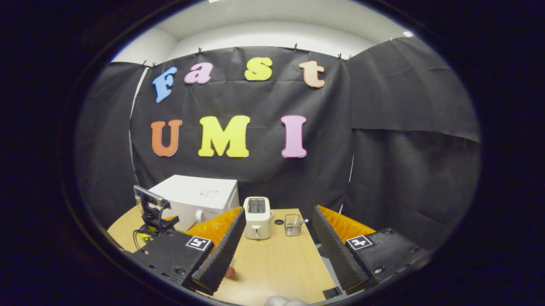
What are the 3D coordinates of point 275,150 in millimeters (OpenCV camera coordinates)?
(11, -49, 907)

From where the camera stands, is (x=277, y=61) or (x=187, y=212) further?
(x=277, y=61)

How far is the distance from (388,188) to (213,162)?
1.159m

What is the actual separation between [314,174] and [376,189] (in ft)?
1.519

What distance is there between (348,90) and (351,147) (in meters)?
0.522

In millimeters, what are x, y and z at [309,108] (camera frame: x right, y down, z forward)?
(242, -380, 867)

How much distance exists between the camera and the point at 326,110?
2.888 ft

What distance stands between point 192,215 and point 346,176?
1039 mm

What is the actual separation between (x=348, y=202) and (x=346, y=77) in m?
1.157

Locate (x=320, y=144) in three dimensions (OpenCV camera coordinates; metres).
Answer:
(0.327, -0.100, 0.924)

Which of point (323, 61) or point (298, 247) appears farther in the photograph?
point (323, 61)

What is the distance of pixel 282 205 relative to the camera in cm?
96.8

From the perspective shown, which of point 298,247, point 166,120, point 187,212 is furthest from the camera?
point 166,120

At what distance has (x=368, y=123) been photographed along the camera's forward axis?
2.390 feet

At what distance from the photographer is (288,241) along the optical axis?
1.762ft

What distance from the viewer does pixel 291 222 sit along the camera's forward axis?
2.037 ft

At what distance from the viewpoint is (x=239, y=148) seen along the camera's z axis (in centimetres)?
89.9

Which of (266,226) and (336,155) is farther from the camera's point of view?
(336,155)

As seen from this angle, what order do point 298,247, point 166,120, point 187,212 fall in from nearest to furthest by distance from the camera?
point 187,212, point 298,247, point 166,120

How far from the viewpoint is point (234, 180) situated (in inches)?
28.38

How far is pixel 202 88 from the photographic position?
2.578ft

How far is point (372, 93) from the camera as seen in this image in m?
0.631

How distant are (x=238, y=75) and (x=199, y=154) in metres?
0.713
